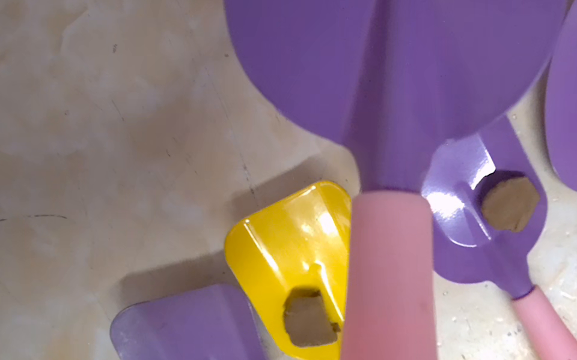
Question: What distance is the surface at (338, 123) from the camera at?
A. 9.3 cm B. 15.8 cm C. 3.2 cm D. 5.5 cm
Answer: A. 9.3 cm

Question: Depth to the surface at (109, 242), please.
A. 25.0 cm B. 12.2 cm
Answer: A. 25.0 cm

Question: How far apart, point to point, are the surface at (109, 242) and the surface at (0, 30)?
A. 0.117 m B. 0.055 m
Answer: A. 0.117 m

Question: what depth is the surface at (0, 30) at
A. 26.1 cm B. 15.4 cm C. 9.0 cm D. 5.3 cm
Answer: A. 26.1 cm

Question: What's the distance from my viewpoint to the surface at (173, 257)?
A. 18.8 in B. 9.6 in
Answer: B. 9.6 in

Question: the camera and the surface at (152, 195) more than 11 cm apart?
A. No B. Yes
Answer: B. Yes

